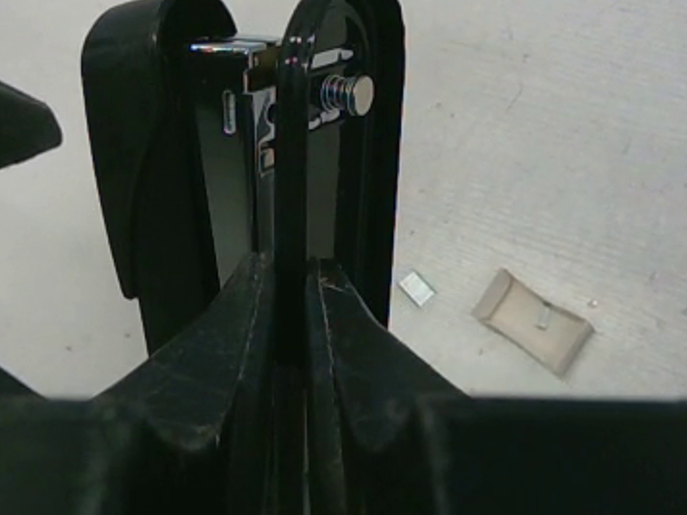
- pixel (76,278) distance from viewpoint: 0.528 meters
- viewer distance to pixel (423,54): 0.465 meters
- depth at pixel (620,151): 0.406 meters
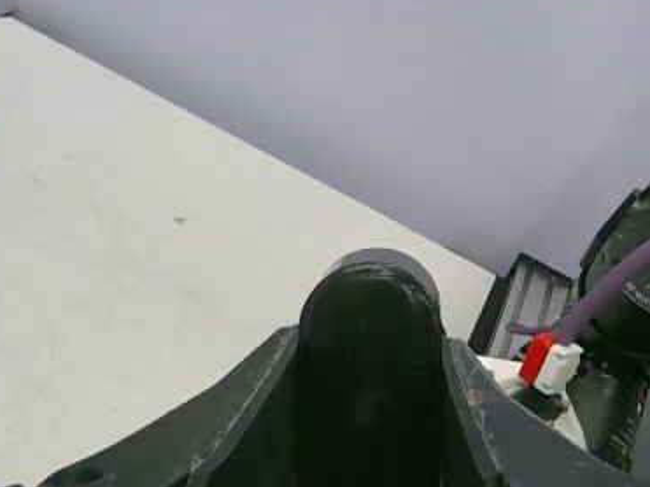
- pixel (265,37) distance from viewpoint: 0.834 meters
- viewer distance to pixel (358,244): 0.773 meters
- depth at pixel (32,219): 0.661 meters
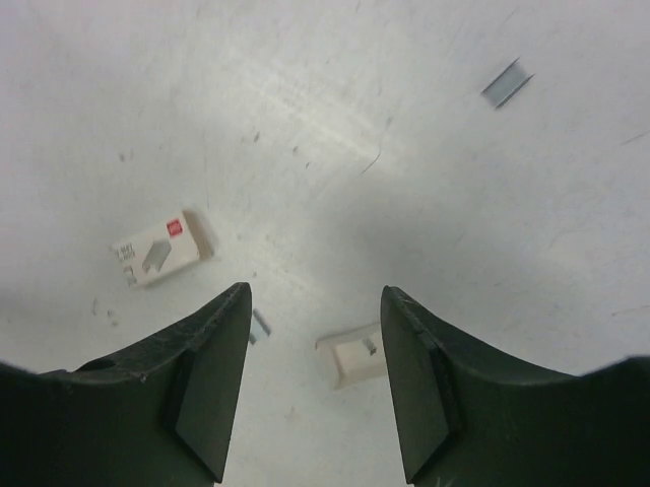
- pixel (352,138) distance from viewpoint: 0.230 meters
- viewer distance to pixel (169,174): 0.243 meters
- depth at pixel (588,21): 0.211 meters
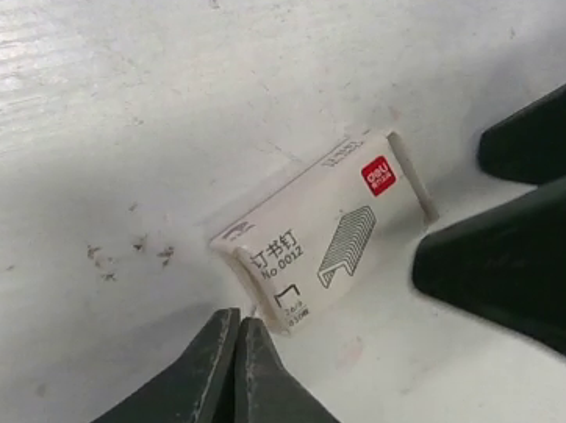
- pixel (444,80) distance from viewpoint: 0.192 meters
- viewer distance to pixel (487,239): 0.123 meters
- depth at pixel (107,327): 0.154 meters
